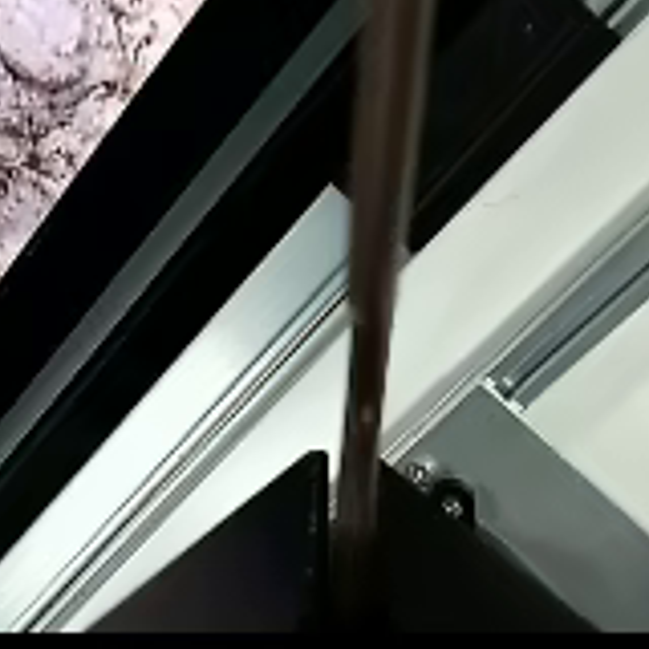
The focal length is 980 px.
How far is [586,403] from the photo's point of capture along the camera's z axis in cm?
34.5

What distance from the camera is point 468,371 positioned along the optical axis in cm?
34.7

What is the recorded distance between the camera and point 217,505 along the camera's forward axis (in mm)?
399

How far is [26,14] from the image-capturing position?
35.5 cm

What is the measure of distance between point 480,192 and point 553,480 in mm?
100

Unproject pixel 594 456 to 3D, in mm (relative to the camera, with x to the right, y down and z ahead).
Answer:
(96, 47, 351)

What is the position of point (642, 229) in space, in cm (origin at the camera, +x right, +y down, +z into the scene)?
(10.2, -3.1, 31.6)

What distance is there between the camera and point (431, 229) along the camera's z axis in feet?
1.102

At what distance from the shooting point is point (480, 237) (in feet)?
1.095

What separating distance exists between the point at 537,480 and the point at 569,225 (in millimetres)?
87

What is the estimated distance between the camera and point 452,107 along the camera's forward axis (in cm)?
32.0

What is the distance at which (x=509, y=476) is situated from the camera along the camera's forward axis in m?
0.335

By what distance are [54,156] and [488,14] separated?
0.575 ft

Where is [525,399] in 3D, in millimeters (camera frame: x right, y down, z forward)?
(68, 25, 332)

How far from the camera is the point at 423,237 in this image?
33.8 centimetres

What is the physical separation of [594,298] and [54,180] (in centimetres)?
21.0

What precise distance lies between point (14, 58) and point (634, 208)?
9.09 inches

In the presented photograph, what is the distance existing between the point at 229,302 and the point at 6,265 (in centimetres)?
9.9
